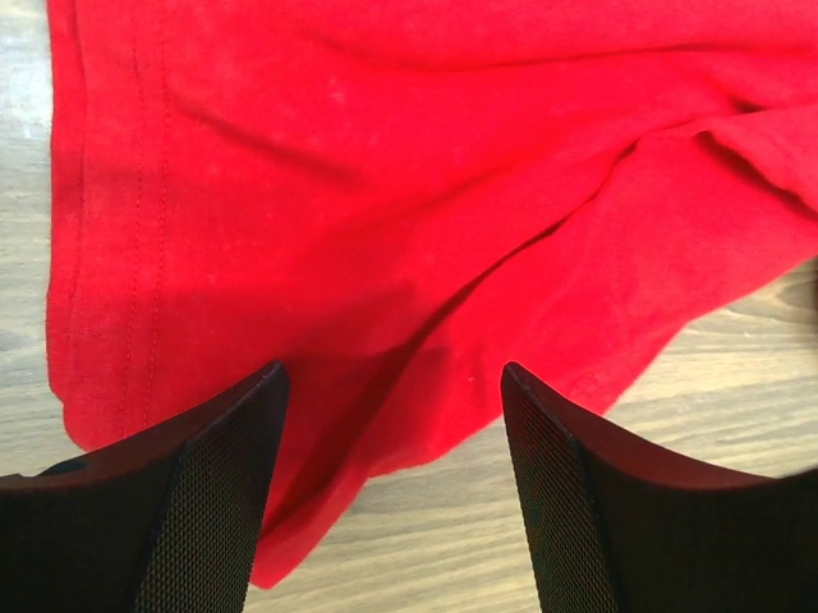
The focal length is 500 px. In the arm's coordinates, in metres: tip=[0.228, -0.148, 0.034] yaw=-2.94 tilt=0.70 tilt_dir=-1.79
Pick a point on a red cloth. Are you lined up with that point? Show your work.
Red cloth: pixel (396, 198)
Where the gripper would land, going straight down: (374, 355)
Gap right in the image ≈ 0.008 m
Gap up in the image ≈ 0.051 m
Image right, in the arm's axes = (cos(yaw), sin(yaw)) = (cos(-2.94), sin(-2.94)) = (-0.980, -0.200)
Image up, in the arm's axes = (-sin(yaw), cos(yaw)) = (0.200, -0.980)
Move = gap right × image right + gap up × image up = 0.008 × (-0.980, -0.200) + 0.051 × (0.200, -0.980) = (0.002, -0.052) m
Target = tip + move = (0.228, -0.148) + (0.002, -0.052) = (0.230, -0.200) m
Length of the move = √(0.002² + (-0.052)²) = 0.052 m
Lined up (within 0.02 m)? 0.052 ≥ 0.02, so no
